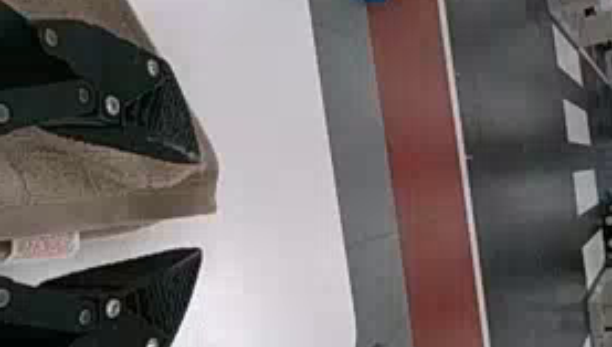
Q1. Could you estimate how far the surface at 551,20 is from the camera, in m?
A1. 5.635 m.

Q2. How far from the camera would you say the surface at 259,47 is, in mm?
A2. 347 mm, roughly.

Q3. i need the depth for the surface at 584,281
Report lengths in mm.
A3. Around 5313 mm.

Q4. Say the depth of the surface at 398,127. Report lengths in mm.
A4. The surface at 398,127 sits about 2198 mm away.

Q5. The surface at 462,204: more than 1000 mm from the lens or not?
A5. Yes

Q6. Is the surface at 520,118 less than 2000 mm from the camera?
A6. No

